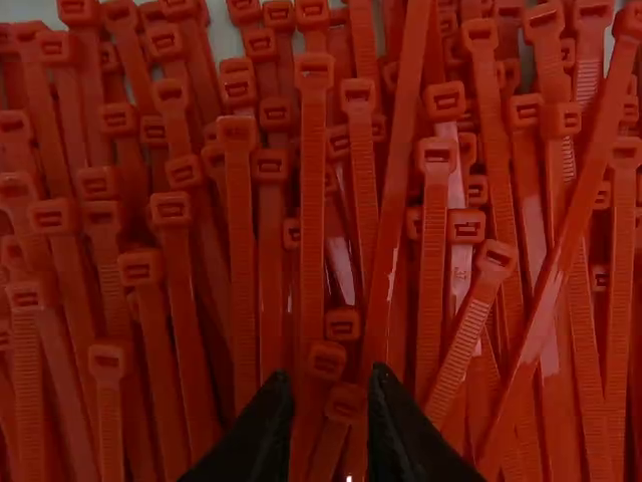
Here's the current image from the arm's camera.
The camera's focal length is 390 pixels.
The straight-line distance between the point at x=390, y=394 and the square locking heads at x=313, y=70 is 7.7cm.
The square locking heads at x=313, y=70 is at a depth of 9.6cm.
In this image, the depth of the point at x=237, y=143 is roughly 9.4cm.
Between the point at x=278, y=359 and the point at x=244, y=459, the nearer to the camera turns out to be the point at x=244, y=459.
In camera coordinates, the point at x=479, y=71 has a depth of 10.2cm.
The point at x=454, y=233 lies at roughly 9.4cm from the camera.
The distance between the lens and the point at x=390, y=394 is 8.0cm.
